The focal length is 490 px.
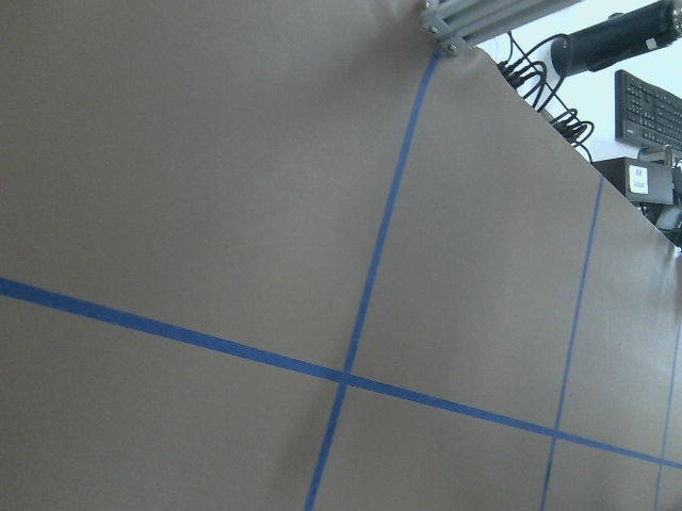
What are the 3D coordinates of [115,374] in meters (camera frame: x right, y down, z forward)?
(-0.157, 0.081, 0.344)

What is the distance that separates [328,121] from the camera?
457 millimetres

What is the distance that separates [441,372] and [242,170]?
320mm

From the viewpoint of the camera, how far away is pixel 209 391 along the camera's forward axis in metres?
0.387

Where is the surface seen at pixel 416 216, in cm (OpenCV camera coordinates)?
(8.1, -4.4, 53.1)

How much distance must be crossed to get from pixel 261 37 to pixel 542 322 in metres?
0.523

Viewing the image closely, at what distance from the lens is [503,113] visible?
628 millimetres

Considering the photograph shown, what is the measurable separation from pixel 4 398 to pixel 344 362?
0.881ft

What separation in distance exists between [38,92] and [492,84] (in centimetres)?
49.4

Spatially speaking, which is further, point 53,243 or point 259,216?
point 259,216

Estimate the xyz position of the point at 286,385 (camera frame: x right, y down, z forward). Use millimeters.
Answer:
(-48, 112, 431)

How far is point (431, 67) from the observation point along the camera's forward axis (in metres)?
0.537

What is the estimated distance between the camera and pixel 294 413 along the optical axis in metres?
0.438

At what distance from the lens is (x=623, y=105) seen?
3.089ft

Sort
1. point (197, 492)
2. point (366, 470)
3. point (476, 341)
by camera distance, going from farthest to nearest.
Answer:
1. point (476, 341)
2. point (366, 470)
3. point (197, 492)

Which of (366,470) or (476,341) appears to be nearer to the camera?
(366,470)

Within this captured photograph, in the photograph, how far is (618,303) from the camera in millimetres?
827

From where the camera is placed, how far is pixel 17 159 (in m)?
0.306

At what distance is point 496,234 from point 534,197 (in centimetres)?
10.2

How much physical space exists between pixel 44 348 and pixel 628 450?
0.907 metres

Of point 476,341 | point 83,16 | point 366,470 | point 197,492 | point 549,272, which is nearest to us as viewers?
point 83,16

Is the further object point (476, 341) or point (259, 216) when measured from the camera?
point (476, 341)

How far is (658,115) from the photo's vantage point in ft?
3.330
